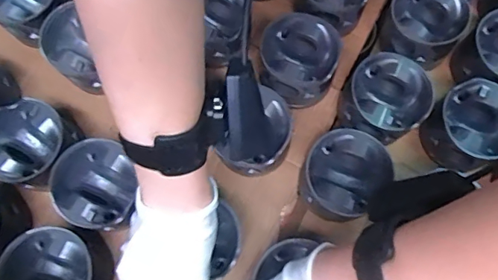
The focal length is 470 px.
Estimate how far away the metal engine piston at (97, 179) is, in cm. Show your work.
Edges: (92, 138), (92, 230)
True span ≈ 9.9 cm
Span in the image = 230 − 138 = 92 px
Distance = focal length × true span ÷ span in the image = 470 × 9.9 ÷ 92 = 50.6 cm
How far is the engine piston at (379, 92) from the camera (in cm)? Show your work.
Edges: (405, 57), (372, 136)
True span ≈ 9.9 cm
Span in the image = √((405 − 372)² + (136 − 57)²) = 86 px
Distance = focal length × true span ÷ span in the image = 470 × 9.9 ÷ 86 = 54.1 cm
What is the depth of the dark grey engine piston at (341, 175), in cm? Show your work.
Edges: (301, 175), (394, 175)
True span ≈ 10.1 cm
Span in the image = 394 − 301 = 93 px
Distance = focal length × true span ÷ span in the image = 470 × 10.1 ÷ 93 = 51.0 cm
